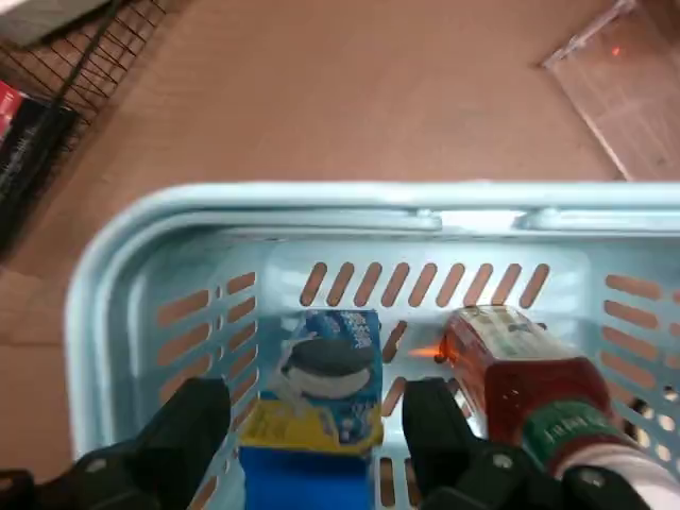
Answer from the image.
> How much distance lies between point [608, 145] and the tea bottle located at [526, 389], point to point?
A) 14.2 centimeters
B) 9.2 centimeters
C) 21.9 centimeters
C
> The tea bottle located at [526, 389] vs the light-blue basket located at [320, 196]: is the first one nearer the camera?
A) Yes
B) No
B
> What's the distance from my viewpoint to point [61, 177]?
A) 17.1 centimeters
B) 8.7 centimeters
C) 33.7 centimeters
C
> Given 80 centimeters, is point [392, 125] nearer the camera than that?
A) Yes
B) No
A
